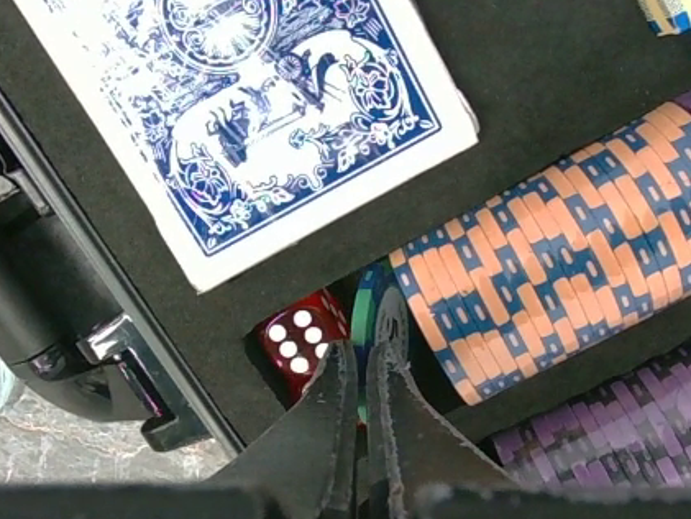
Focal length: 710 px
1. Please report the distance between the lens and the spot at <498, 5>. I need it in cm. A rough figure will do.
14 centimetres
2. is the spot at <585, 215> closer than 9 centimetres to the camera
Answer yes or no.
no
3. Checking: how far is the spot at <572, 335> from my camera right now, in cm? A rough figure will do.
14 centimetres
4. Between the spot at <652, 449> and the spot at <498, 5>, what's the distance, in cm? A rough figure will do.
10 centimetres
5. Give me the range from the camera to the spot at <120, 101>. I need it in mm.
139 millimetres
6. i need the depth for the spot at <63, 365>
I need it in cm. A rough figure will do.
19 centimetres
